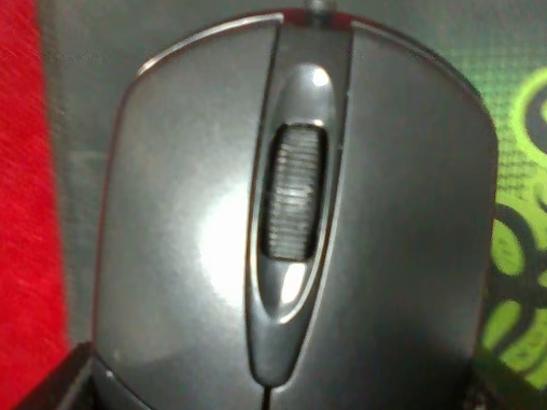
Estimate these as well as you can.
Need depth of point (x=127, y=244) from the camera. I need it in m. Number only.
0.099

In this picture, how far from the camera is point (x=164, y=325), in m? Number only.
0.096

Estimate depth: point (x=375, y=114). I need it in m. Number only.
0.098

